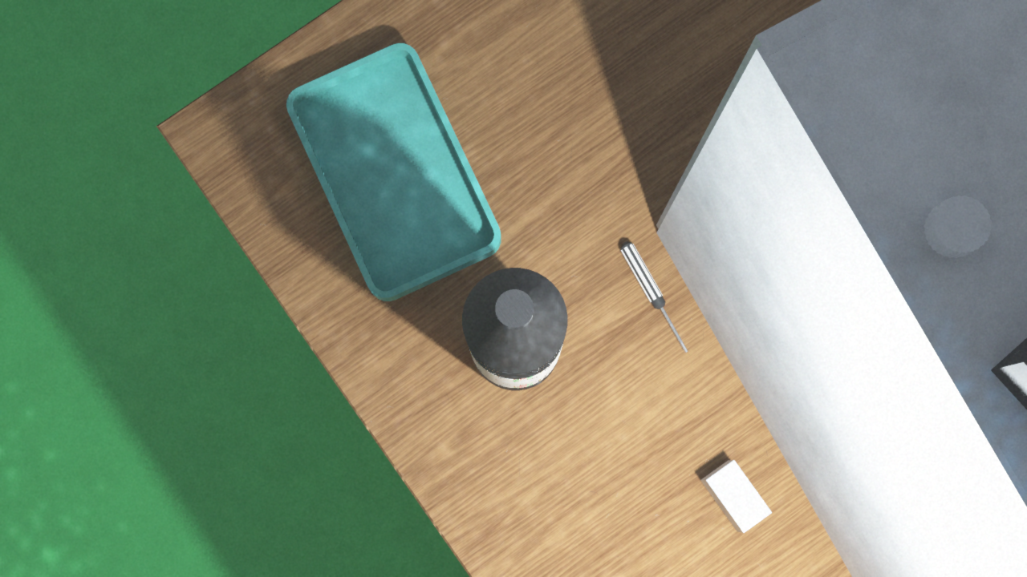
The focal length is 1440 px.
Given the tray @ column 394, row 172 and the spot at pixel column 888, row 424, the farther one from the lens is the tray @ column 394, row 172.
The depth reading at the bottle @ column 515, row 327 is 3.7 ft.
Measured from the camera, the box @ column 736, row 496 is 4.5 ft away.
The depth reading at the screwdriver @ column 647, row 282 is 4.7 ft.
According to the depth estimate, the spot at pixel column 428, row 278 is 4.6 ft from the camera.
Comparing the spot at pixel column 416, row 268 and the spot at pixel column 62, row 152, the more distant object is the spot at pixel column 62, row 152.
